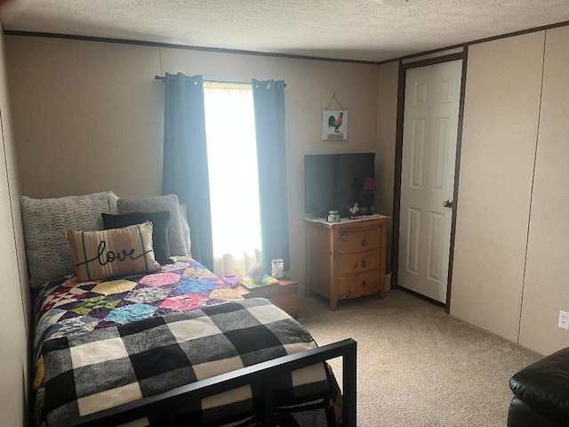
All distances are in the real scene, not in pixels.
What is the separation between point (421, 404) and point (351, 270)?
4.87ft

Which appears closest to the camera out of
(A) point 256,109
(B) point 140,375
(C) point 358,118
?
(B) point 140,375

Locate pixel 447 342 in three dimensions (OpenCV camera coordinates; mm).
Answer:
(1211, 954, 3166)

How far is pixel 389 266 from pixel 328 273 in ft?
2.91

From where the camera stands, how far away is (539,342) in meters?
2.97

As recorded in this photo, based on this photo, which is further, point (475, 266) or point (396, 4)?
point (475, 266)

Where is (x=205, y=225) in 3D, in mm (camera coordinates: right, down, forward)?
(-631, 96, 3422)

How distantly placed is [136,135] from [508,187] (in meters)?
2.76

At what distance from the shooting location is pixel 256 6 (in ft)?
7.50

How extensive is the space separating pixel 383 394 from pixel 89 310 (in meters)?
1.72

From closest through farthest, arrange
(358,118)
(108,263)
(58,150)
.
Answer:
(108,263)
(58,150)
(358,118)

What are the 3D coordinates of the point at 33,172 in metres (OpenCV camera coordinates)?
(-1.72, -0.28, 2.91)

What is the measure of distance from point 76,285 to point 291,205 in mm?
2044

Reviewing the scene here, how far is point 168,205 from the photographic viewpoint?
9.73 ft

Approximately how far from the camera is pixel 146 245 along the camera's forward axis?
8.54 feet

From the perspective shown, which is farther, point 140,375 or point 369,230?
point 369,230

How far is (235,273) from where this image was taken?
3.72 meters

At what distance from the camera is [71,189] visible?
3.04 m

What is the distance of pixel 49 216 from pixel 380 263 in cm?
273

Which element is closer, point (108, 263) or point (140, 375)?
point (140, 375)

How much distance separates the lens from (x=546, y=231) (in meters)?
2.88

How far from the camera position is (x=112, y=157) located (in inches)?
124

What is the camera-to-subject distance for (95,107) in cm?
305
